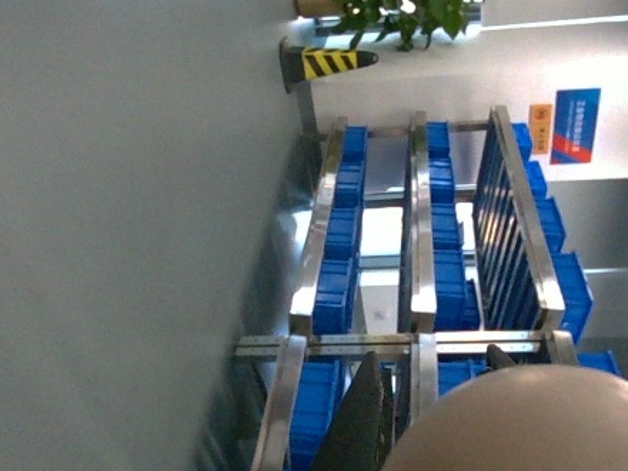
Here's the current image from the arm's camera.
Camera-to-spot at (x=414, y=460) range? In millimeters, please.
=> 87 mm.
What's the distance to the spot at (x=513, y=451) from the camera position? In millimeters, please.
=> 80 mm.
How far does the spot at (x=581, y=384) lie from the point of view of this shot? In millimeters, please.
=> 87 mm.
